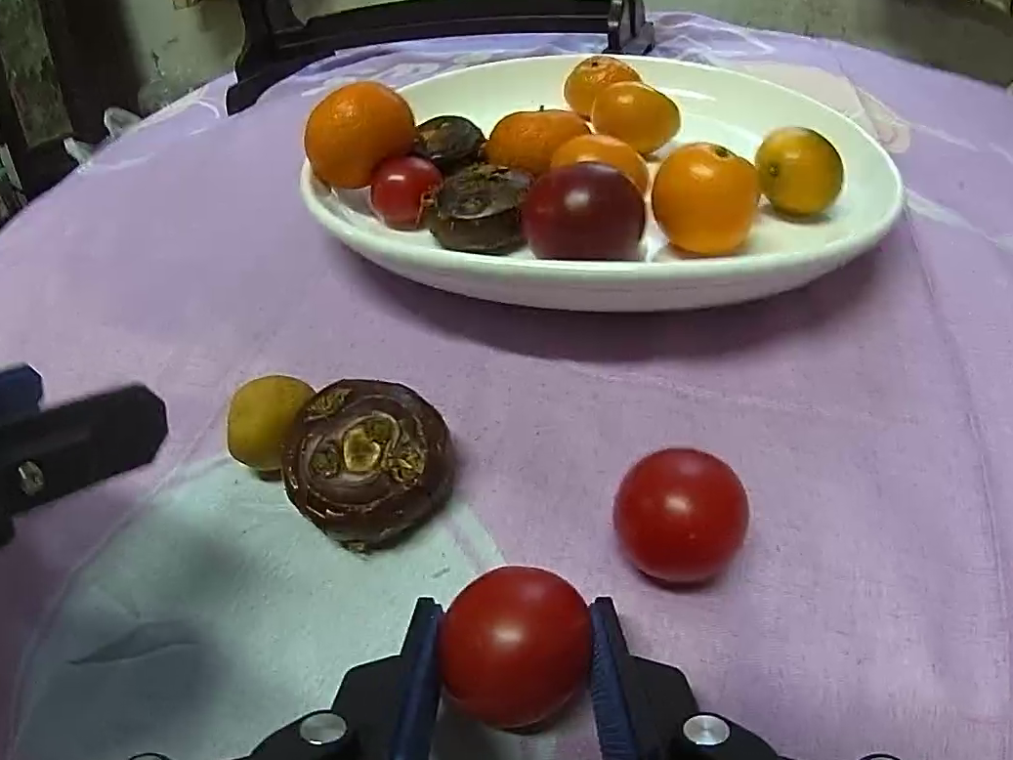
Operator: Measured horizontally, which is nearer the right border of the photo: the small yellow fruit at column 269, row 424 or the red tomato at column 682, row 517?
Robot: The red tomato.
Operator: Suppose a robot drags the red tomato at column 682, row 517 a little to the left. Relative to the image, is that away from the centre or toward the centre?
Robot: Toward the centre.
